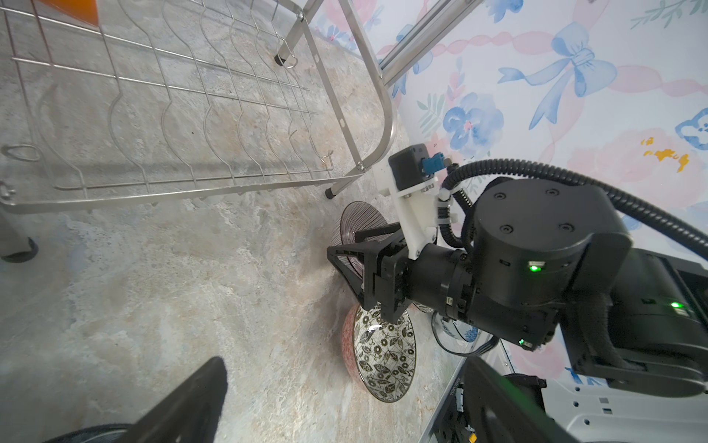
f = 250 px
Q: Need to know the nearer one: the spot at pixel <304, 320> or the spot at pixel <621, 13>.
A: the spot at pixel <304, 320>
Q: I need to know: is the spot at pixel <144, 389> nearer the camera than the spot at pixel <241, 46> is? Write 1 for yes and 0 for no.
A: 1
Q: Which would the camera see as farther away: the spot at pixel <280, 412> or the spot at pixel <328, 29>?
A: the spot at pixel <328, 29>
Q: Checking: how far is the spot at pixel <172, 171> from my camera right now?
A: ~25 centimetres
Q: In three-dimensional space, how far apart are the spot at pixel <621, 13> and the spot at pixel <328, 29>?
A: ~57 centimetres
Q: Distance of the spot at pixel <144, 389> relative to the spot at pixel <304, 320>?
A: ~15 centimetres
